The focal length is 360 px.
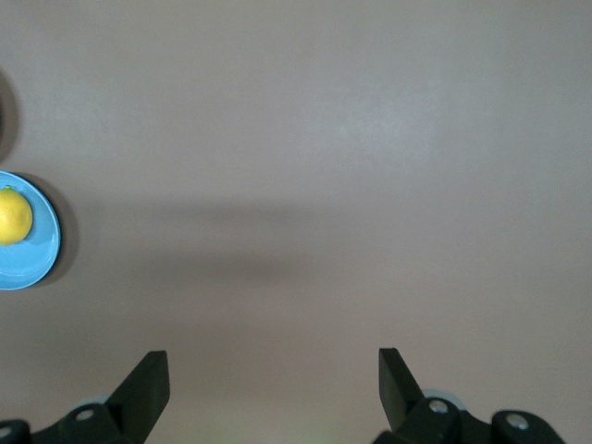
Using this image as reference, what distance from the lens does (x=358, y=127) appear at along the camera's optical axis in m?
0.543

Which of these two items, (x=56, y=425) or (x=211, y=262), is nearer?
(x=56, y=425)

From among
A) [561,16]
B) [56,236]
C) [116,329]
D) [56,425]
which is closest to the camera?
[56,425]

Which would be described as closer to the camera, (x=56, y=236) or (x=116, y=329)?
(x=56, y=236)

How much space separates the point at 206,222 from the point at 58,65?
334 millimetres

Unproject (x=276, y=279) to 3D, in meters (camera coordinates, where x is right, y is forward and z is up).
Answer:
(-0.037, 0.591, -0.093)

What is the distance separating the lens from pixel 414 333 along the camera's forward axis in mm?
594

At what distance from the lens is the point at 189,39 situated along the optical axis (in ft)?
1.756

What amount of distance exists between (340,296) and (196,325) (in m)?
0.252

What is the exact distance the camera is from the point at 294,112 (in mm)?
545

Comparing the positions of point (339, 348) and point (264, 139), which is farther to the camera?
point (339, 348)

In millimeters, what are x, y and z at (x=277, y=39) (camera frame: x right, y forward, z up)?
(-30, 528, 273)

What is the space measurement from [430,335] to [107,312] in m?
0.553

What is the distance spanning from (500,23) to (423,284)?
0.401 meters

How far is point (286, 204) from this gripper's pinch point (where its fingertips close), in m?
0.415

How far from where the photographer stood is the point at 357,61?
1.728 feet

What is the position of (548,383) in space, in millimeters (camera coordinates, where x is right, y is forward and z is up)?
(419, 595, -269)

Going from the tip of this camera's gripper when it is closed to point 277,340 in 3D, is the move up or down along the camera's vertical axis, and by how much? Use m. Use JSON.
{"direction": "down", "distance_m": 0.140}

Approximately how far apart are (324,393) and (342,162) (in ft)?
1.305

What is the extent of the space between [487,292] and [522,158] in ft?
0.708

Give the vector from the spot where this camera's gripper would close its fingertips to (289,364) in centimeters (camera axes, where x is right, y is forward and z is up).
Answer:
(-0.5, 45.2, -18.4)

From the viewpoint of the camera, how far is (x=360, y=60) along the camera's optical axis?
0.526 meters

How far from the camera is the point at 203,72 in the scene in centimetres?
54.2

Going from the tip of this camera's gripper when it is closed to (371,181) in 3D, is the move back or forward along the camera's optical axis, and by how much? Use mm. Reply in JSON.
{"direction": "forward", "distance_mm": 392}

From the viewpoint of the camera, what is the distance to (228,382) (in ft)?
2.059

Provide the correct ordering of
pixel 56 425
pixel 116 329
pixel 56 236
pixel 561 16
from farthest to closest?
pixel 116 329, pixel 56 236, pixel 561 16, pixel 56 425

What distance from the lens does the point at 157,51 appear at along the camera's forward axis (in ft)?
1.774
